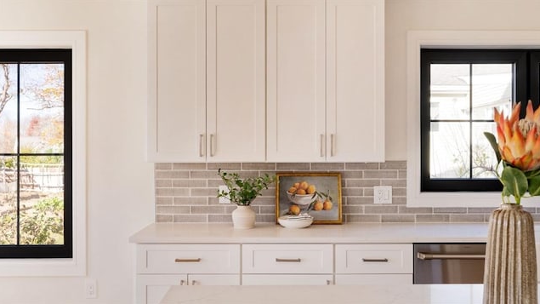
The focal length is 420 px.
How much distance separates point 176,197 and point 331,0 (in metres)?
1.63

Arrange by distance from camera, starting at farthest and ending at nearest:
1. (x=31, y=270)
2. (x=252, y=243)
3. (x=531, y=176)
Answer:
(x=31, y=270)
(x=252, y=243)
(x=531, y=176)

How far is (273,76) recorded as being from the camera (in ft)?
8.45

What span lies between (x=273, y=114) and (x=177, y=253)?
99 cm

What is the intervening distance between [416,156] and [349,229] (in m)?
0.73

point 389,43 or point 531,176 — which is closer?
point 531,176

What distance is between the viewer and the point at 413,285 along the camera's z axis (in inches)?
54.7

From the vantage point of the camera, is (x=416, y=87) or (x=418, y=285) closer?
(x=418, y=285)

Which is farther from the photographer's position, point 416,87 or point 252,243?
point 416,87

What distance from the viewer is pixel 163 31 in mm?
2574

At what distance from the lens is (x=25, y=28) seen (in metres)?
2.85

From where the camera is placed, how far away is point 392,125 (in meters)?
2.90

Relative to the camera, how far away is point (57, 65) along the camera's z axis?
295 centimetres

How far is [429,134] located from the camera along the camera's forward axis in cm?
299

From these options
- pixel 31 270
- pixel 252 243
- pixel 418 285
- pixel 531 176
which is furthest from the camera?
pixel 31 270

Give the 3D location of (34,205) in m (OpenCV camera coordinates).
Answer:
(-1.65, 0.38, 2.97)

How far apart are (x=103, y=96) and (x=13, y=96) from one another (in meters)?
0.65

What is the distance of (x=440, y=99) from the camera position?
299 cm

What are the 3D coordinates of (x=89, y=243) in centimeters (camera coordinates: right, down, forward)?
(-123, 62, 289)

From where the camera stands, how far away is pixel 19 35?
2837 millimetres

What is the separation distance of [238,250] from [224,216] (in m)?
0.55

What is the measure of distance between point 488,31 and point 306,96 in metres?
1.37

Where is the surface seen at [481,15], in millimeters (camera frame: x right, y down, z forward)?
(1444, -928, 2887)
